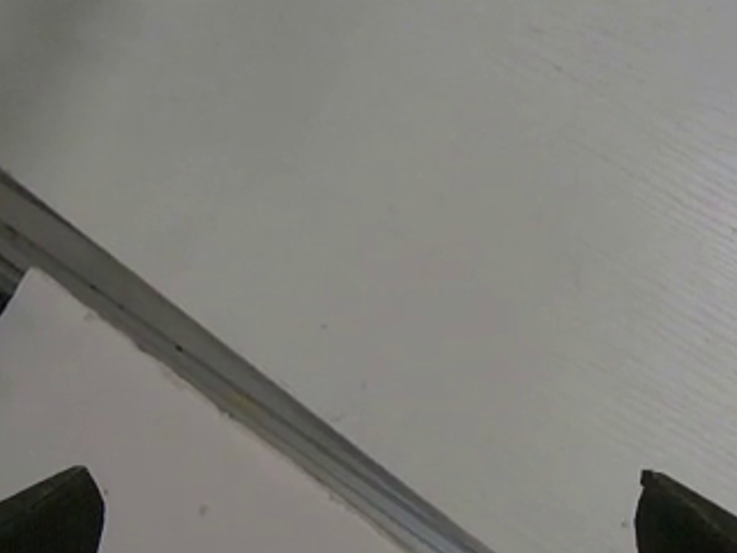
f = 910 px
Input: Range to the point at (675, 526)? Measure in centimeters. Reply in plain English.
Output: The point at (675, 526) sits 12.2 centimeters from the camera.
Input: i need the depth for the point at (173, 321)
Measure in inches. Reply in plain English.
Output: The camera sees the point at (173, 321) at a depth of 18.9 inches.
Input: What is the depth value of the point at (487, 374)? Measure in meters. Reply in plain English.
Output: From where the picture was taken, the point at (487, 374) is about 0.388 meters away.
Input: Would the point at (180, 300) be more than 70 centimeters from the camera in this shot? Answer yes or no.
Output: no
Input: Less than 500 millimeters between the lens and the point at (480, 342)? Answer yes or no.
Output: yes
